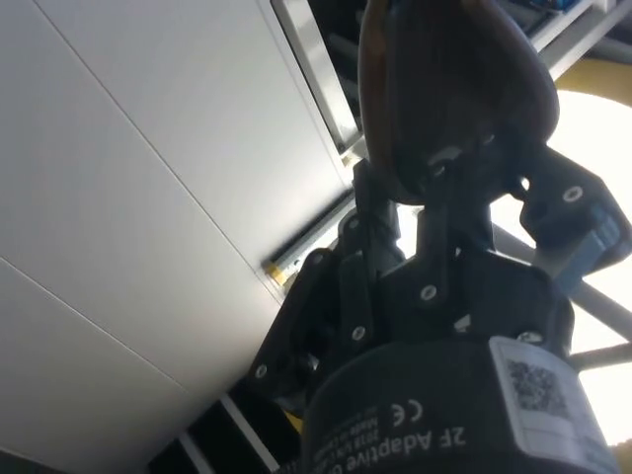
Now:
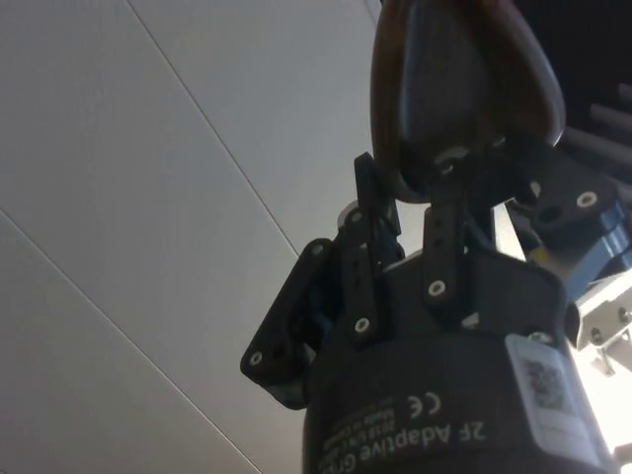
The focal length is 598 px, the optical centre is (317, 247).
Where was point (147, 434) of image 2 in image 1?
[6, 327]
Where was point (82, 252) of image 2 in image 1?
out of view
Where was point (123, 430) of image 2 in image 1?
out of view
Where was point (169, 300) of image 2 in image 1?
[7, 189]
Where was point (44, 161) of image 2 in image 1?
out of view
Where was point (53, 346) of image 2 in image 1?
out of view
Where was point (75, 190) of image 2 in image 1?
out of view
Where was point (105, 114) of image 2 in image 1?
out of view
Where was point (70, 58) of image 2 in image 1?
out of view
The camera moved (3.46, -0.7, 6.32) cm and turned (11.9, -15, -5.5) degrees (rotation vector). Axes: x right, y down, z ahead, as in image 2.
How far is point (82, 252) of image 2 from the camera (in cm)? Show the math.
Match in image 1: out of view, so can't triangulate
Depth ≈ 126.1 cm
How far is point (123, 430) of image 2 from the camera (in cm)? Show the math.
Match in image 1: out of view, so can't triangulate
Depth ≈ 155.6 cm
